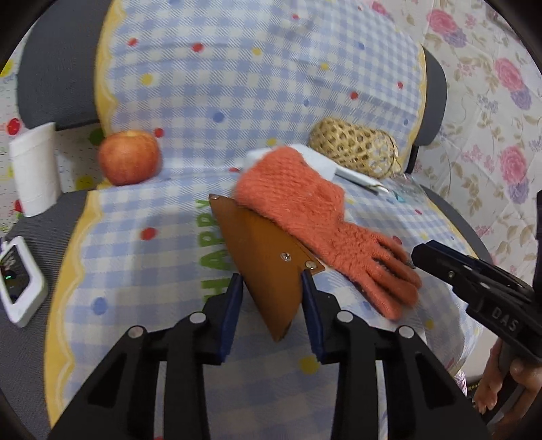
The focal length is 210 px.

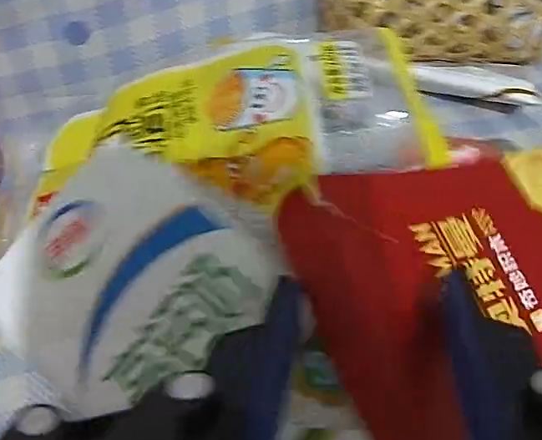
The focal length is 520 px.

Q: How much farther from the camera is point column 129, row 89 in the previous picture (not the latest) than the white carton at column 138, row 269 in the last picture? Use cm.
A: 3.8 centimetres
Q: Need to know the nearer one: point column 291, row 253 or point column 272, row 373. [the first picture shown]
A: point column 272, row 373
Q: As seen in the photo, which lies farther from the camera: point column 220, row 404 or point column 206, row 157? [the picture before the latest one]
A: point column 206, row 157
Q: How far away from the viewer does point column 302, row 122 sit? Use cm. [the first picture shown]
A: 29.0 centimetres
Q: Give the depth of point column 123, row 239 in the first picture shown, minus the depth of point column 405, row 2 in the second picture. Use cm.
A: -10.4 centimetres
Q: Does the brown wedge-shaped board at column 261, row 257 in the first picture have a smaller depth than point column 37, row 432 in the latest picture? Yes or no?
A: no
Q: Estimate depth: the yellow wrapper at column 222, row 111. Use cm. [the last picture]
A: 18.8 centimetres
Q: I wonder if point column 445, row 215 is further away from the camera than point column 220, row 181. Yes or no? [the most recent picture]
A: no
